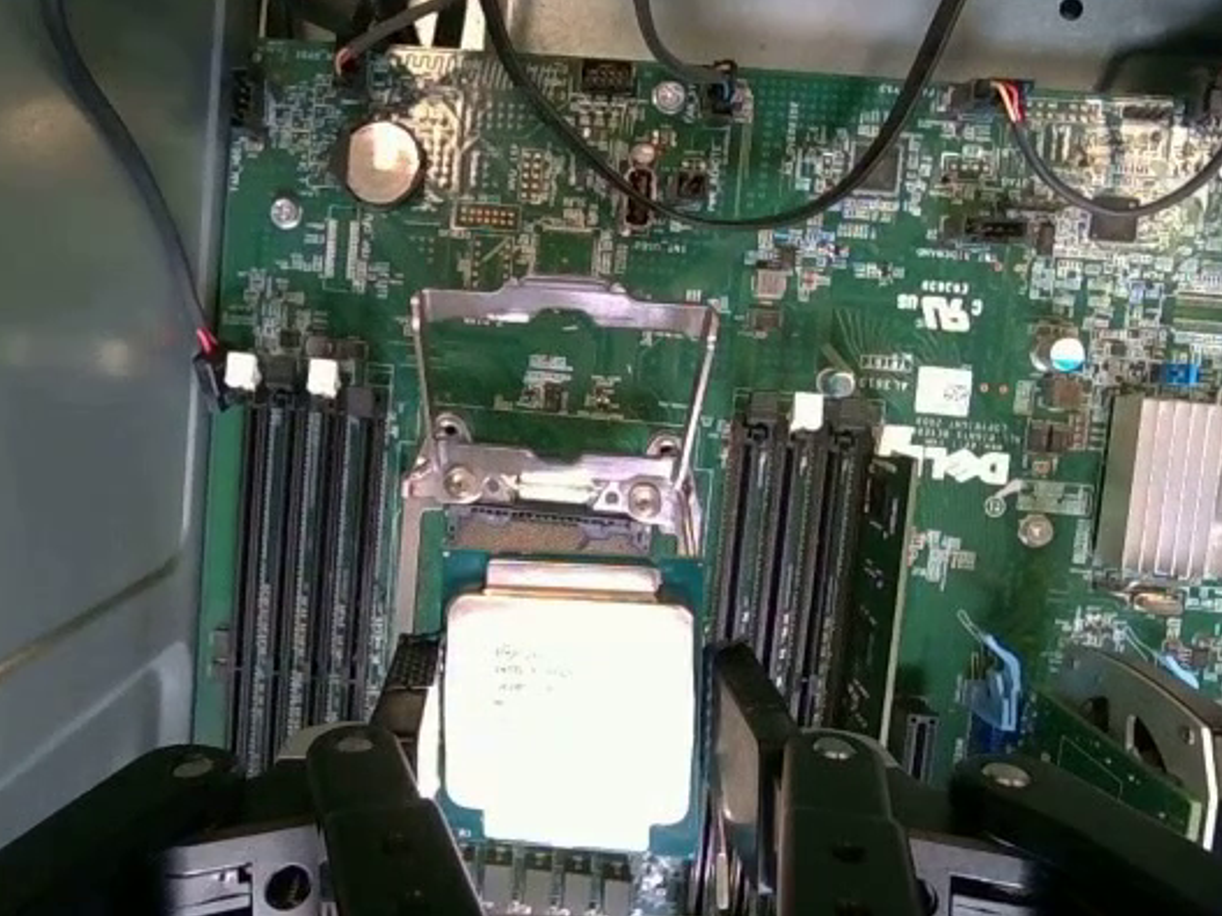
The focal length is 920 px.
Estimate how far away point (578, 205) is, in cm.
22.9
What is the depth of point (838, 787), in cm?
9.1
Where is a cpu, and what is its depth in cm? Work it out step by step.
Pixel: (569, 722)
Edges: (559, 847), (576, 602)
Span in pixels = sqrt((576 - 559)^2 + (847 - 602)^2) = 246 px
Physical span ≈ 3.8 cm
Distance from the camera = focal length * physical span / span in pixels = 920 * 3.8 / 246 = 14.2 cm
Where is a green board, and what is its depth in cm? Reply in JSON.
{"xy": [801, 304], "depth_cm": 22.6}
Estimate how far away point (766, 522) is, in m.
0.23
